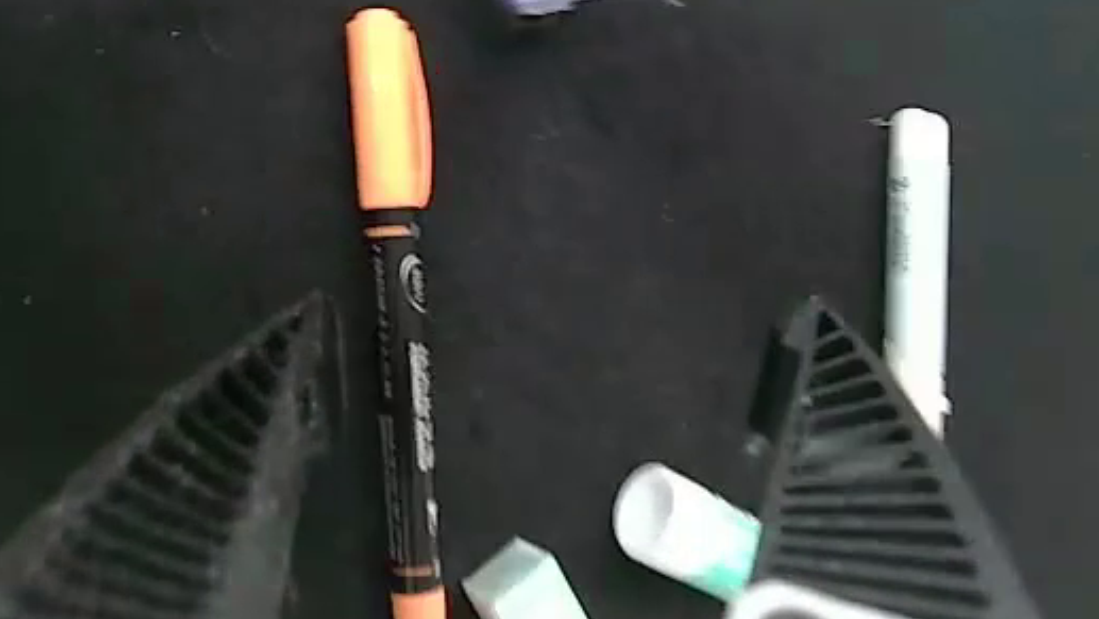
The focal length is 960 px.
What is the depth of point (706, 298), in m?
0.236
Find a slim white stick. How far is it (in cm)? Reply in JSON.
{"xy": [919, 135], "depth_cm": 26.7}
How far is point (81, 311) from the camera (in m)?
0.174
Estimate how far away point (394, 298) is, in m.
0.185
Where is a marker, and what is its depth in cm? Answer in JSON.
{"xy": [390, 120], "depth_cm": 18.6}
